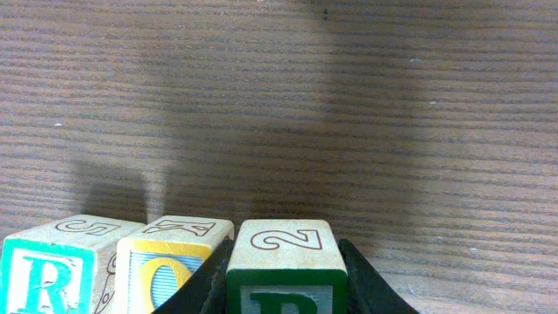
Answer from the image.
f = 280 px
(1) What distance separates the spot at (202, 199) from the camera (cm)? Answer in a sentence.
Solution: The distance from the camera to the spot at (202, 199) is 11.4cm.
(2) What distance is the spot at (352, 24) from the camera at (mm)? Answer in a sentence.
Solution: From the lens, the spot at (352, 24) is about 108mm away.
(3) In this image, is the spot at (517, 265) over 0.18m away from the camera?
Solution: no
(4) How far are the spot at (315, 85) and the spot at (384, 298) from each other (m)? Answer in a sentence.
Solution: Between the spot at (315, 85) and the spot at (384, 298), the distance is 0.077m.
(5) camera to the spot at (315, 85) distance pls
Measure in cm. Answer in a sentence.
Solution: The range from the camera to the spot at (315, 85) is 11.0cm.
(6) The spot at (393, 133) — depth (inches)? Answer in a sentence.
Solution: In camera coordinates, the spot at (393, 133) has a depth of 4.3in.
